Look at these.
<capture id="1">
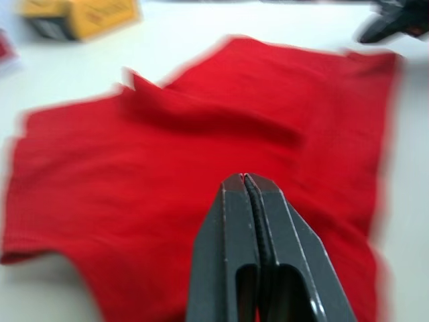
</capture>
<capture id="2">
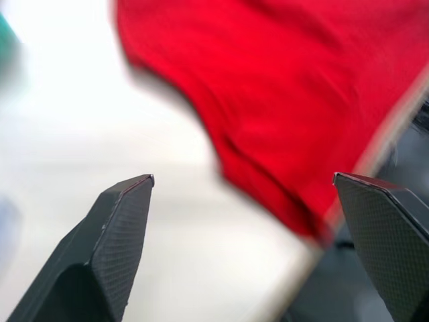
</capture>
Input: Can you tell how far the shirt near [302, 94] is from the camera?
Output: The photo places the shirt near [302, 94] at a depth of 0.238 m.
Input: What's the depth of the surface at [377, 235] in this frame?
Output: The surface at [377, 235] sits 0.072 m from the camera.
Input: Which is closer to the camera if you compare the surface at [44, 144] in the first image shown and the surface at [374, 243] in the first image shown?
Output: In the comparison between the surface at [44, 144] in the first image shown and the surface at [374, 243] in the first image shown, the closer to the camera is the surface at [374, 243] in the first image shown.
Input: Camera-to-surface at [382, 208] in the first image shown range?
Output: The z-distance from the camera to the surface at [382, 208] in the first image shown is 0.172 m.
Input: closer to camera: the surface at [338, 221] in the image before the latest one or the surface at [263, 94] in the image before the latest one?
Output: Of the surface at [263, 94] in the image before the latest one and the surface at [338, 221] in the image before the latest one, the one nearer the lens is the surface at [338, 221] in the image before the latest one.
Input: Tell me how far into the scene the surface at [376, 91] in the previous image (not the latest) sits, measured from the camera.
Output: Measured from the camera, the surface at [376, 91] in the previous image (not the latest) is 0.278 m away.
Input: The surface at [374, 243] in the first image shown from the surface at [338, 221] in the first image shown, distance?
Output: The surface at [374, 243] in the first image shown and the surface at [338, 221] in the first image shown are 0.023 m apart.
